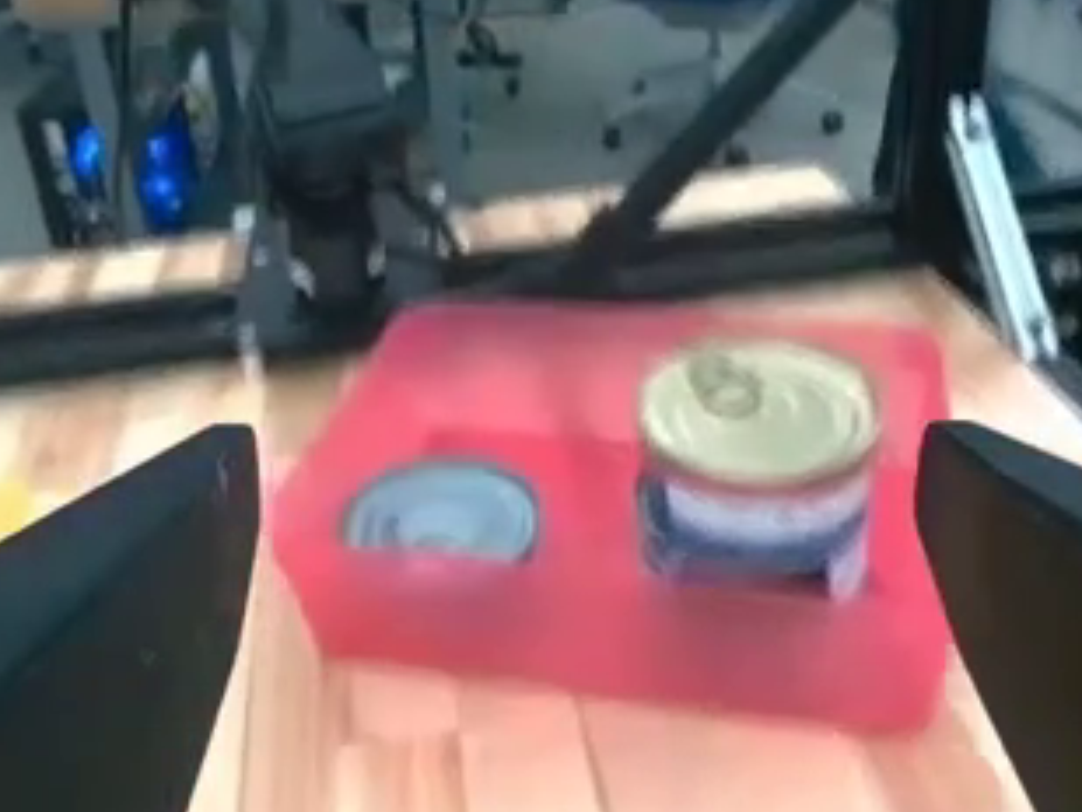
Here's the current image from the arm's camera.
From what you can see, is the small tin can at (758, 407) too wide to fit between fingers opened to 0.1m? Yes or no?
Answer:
No.
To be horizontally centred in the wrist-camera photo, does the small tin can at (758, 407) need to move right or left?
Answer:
Left.
